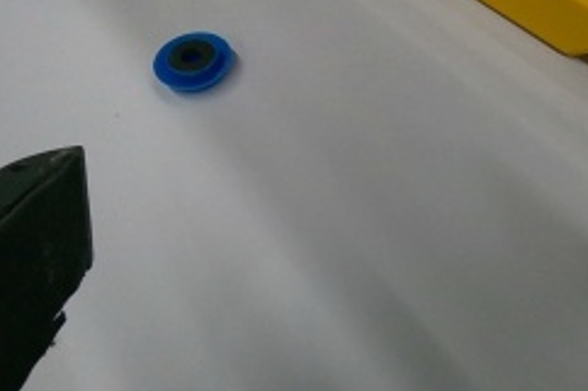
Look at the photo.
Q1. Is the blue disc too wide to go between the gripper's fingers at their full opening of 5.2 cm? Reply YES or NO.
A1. NO

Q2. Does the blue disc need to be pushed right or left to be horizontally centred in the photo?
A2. Right

